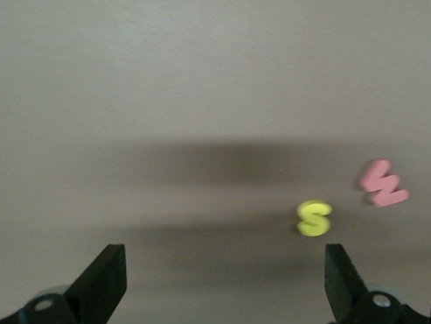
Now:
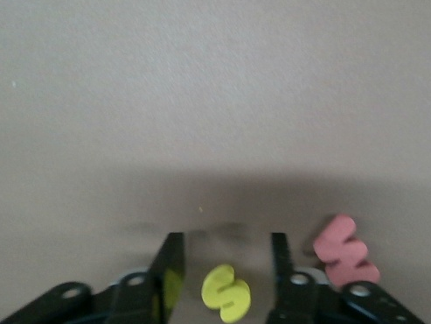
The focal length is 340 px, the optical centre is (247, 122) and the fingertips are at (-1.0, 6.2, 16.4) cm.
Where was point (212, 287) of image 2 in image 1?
[301, 215]
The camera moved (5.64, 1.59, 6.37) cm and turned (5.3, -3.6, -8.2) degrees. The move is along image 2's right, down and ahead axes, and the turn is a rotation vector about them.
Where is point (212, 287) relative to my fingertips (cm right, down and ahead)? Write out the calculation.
In image 1: (301, 215)
Lens distortion: small
With the camera's turn undone = (301, 215) rotated by (-5.3, 3.6, 8.2) degrees = (308, 260)
Disparity in x = 308 - 212 = 96 px
Pixels from centre = 308 - 247 = 61 px
Depth = (focal length * move right - pixels from centre * move ahead) / disparity = (340 * 5.64 - 61 * 6.37) / 96 = (1917.6 - 388.57) / 96 = 1529.03 / 96 = 15.9 cm
Right of the camera = (x - centre x) * depth / focal length = (212 - 247) * 15.9 / 340 = -1.6 cm
Down from the camera = (y - centre y) * depth / focal length = (287 - 122) * 15.9 / 340 = 7.7 cm
Offset = (right, down, depth) - fingertips = (-1.6, 7.7, 15.9) - (-1.0, 6.2, 16.4) = (-0.6, 1.5, -0.5) cm
If I closed now, would that point be between the fingertips? maybe
